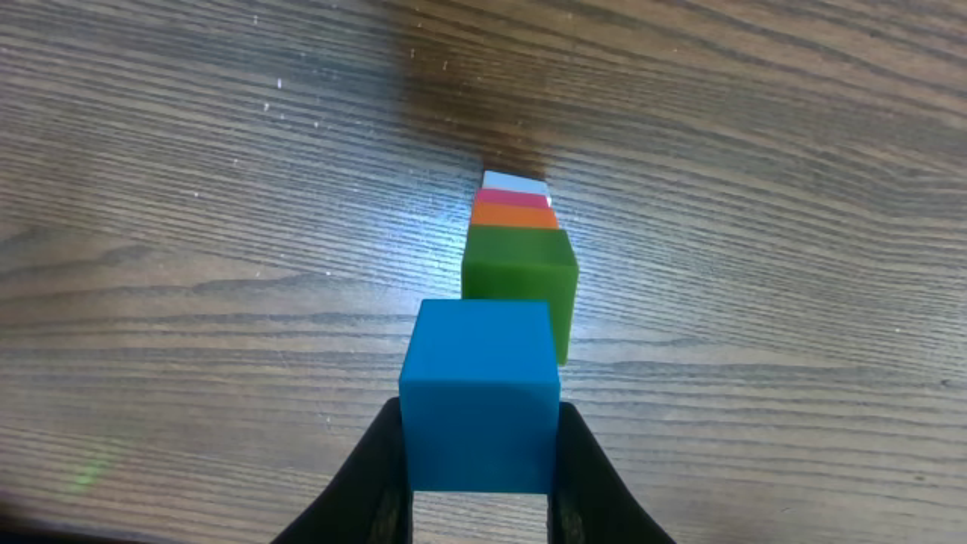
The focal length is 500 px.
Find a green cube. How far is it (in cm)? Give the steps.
Position in the image: (519, 259)
Endpoints: (462, 284), (573, 299)
Size in the image = √((573 - 462)² + (299 - 284)²) = 112 px
Actual size ≈ 2.5 cm
Distance from the camera = focal length × actual size / size in the image = 500 × 2.5 / 112 = 11.2 cm
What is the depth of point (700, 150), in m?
0.198
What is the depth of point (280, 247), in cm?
21.9
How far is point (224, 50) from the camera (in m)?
0.189
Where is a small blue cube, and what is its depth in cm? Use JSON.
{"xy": [478, 377], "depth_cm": 7.9}
